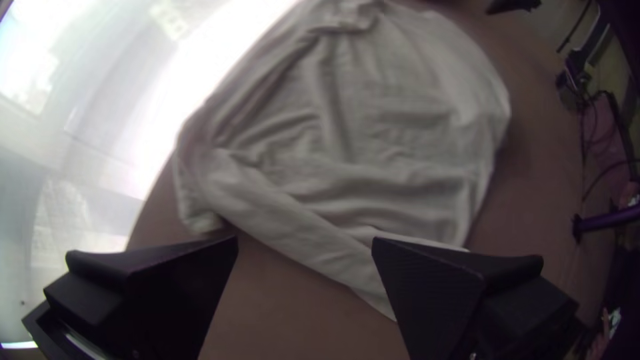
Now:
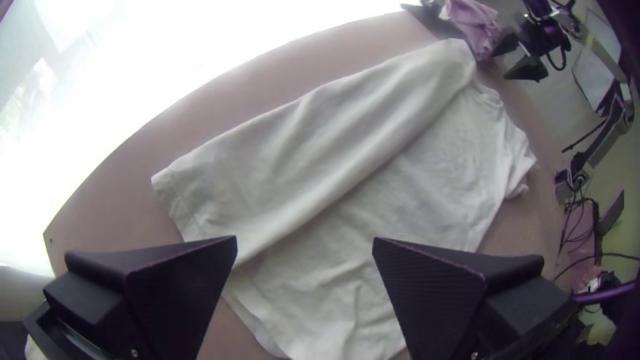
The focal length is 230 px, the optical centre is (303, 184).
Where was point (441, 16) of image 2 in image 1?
out of view
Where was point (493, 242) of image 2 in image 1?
[492, 185]
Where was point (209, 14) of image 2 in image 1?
[159, 78]
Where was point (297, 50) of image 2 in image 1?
[239, 77]
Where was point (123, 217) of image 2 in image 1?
hidden
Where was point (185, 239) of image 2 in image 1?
hidden
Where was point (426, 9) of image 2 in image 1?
out of view
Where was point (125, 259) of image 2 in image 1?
on the gripper
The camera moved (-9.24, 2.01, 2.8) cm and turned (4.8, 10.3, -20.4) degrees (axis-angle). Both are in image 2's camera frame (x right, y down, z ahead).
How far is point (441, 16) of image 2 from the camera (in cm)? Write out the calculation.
Same point in image 1: out of view, so can't triangulate
Depth ≈ 40.5 cm
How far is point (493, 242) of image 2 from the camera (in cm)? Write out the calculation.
Same point in image 1: (492, 185)
Lens distortion: too large to triangulate
Depth ≈ 25.8 cm
